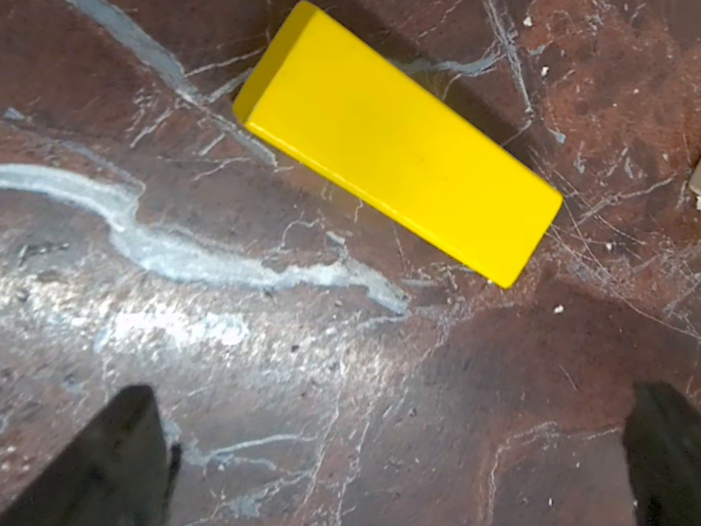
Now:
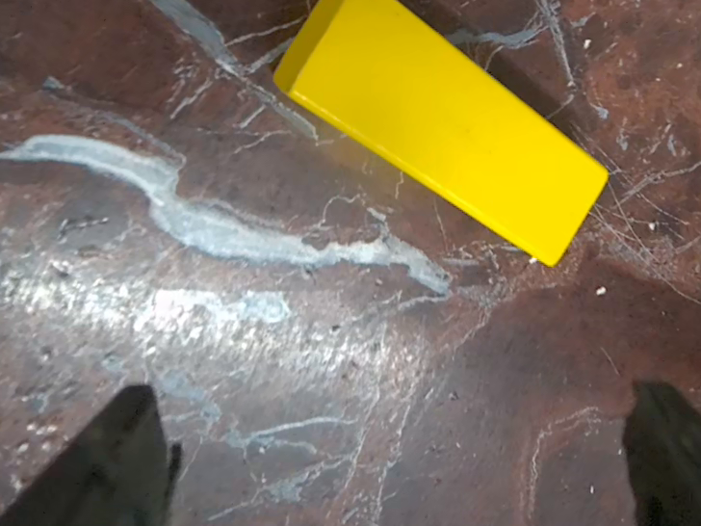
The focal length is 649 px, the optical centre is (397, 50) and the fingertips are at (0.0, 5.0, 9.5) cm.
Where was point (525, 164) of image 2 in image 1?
[481, 191]
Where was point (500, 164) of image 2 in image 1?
[456, 191]
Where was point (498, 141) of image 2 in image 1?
[454, 168]
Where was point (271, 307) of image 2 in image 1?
[230, 329]
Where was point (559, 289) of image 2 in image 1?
[517, 308]
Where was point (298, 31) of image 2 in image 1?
[257, 62]
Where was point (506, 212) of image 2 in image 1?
[463, 237]
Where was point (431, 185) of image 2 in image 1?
[389, 212]
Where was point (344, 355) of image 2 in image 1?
[303, 374]
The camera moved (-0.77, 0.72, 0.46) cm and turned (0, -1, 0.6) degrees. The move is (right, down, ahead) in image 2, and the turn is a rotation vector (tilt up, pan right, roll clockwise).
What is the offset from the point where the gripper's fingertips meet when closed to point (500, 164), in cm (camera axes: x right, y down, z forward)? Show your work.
Same point in image 1: (456, 191)
Lens distortion: small
Corrected for the turn = (456, 191) rotated by (0, 1, -0.6) degrees = (469, 191)
Disparity in x = 469 - 500 = -31 px
Pixels from centre = 469 - 397 = 72 px
Depth = (focal length · move right - pixels from centre · move ahead) / disparity = (649 · (-0.77) - 72 · 0.46) / (-31) = (-499.73 - 33.12) / (-31) = -532.85 / (-31) = 17.2 cm
Right of the camera ≈ 2.7 cm
Down from the camera ≈ 2.8 cm
From the fingertips = (right, down, depth) - fingertips = (2.7, 2.8, 17.2) - (0.0, 5.0, 9.5) = (2.7, -2.2, 7.7) cm
If I closed now, would that point be between the fingertips? no
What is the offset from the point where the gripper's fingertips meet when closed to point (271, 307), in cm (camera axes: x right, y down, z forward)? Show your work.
Same point in image 1: (230, 329)
Lens distortion: small
Corrected for the turn = (230, 329) rotated by (0, 1, -0.6) degrees = (245, 329)
Disparity in x = 245 - 271 = -26 px
Pixels from centre = 245 - 397 = -152 px
Depth = (focal length · move right - pixels from centre · move ahead) / disparity = (649 · (-0.77) - (-152) · 0.46) / (-26) = (-499.73 - (-69.92)) / (-26) = -429.81 / (-26) = 16.5 cm
Right of the camera ≈ -3.2 cm
Down from the camera ≈ 6.1 cm
From the fingertips = (right, down, depth) - fingertips = (-3.2, 6.1, 16.5) - (0.0, 5.0, 9.5) = (-3.2, 1.1, 7.0) cm
If I closed now, would that point be between the fingertips? no
